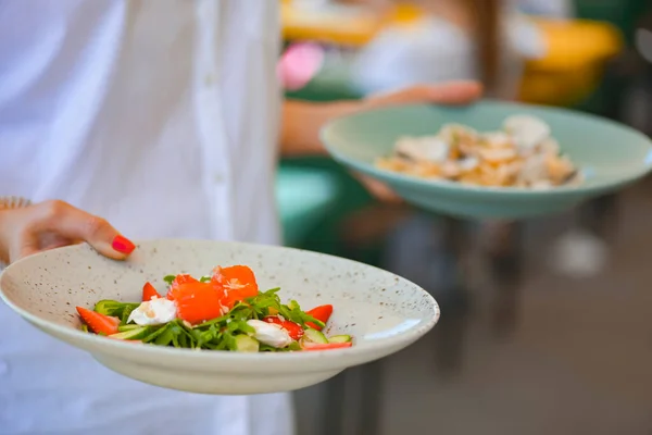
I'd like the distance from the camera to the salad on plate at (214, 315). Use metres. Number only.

0.827

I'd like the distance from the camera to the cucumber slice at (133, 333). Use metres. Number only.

0.810

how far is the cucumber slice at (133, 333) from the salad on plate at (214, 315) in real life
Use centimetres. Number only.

5.1

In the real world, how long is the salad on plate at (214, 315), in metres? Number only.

0.168

